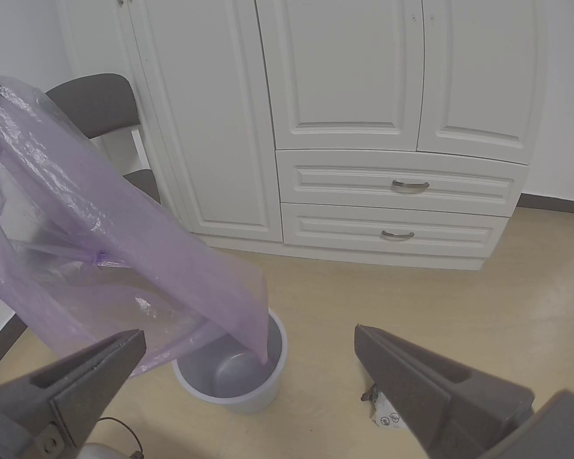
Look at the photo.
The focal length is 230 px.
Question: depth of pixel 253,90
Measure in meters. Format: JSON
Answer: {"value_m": 0.554}

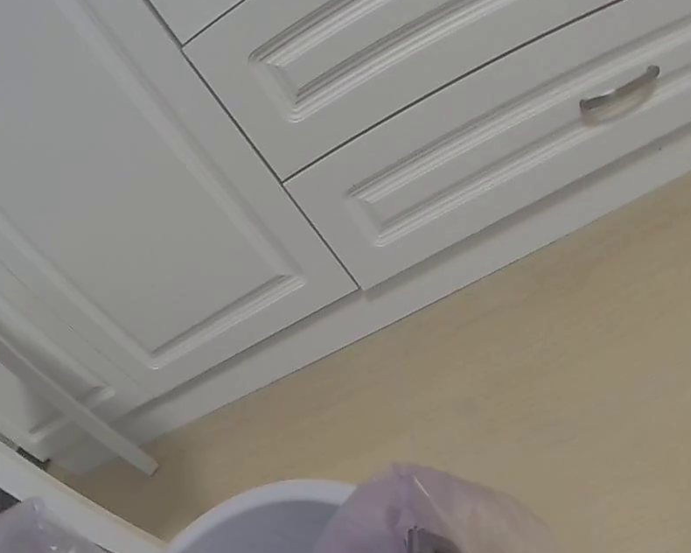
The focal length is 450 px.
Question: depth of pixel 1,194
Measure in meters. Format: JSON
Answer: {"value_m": 0.512}

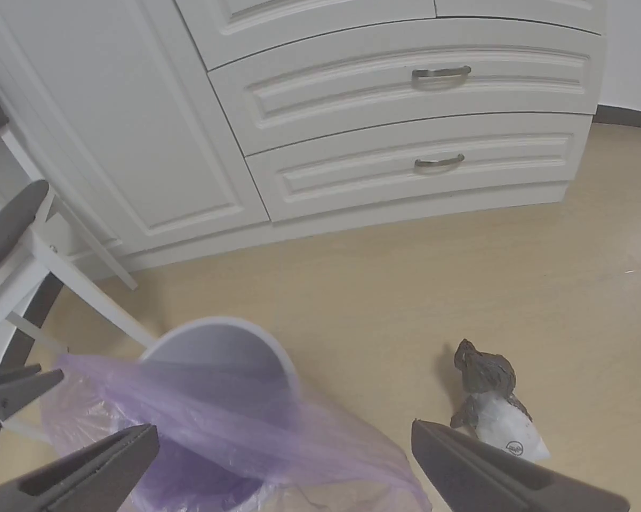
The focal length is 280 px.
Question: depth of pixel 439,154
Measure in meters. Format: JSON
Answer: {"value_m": 0.565}

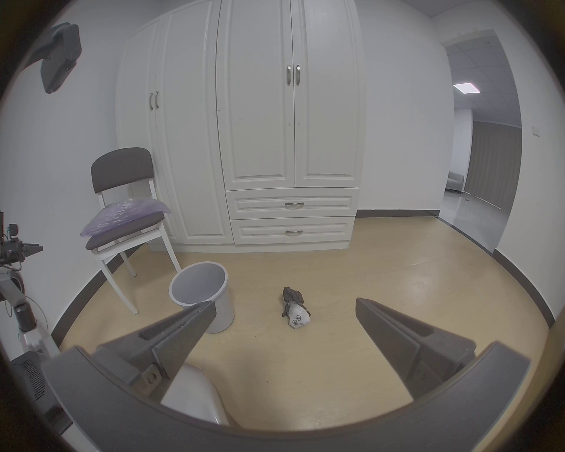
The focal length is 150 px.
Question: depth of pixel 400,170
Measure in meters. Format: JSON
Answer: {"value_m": 1.310}

